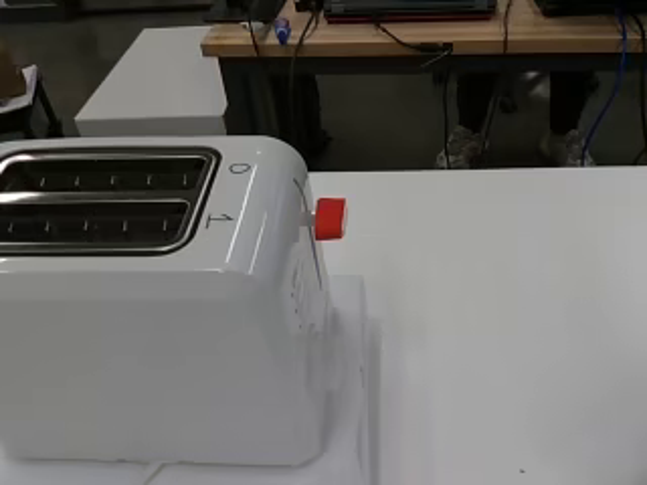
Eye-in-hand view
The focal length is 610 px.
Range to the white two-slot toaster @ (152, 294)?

Roughly 0.34 m from the viewpoint.

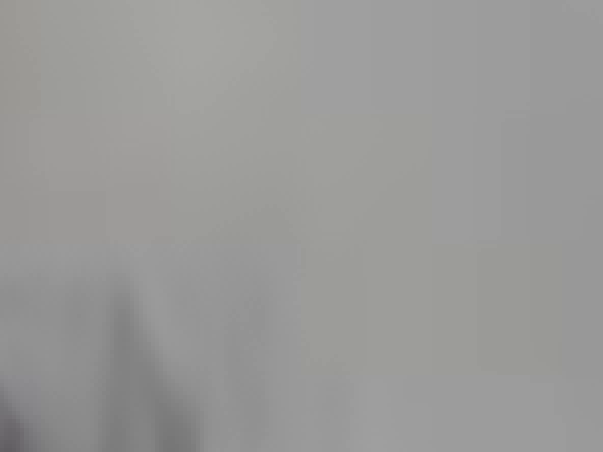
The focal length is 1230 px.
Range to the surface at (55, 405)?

Roughly 0.37 m from the viewpoint.

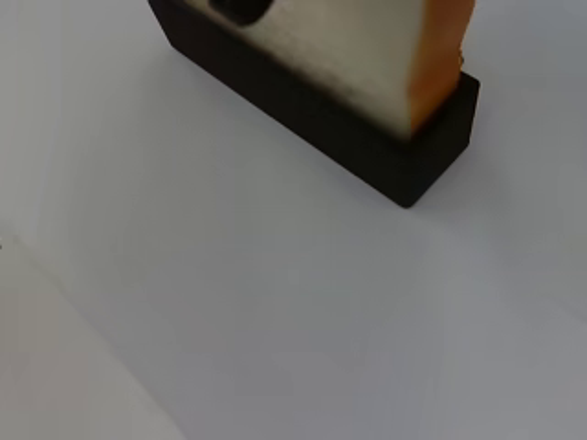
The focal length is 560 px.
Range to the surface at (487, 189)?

Roughly 0.17 m from the viewpoint.

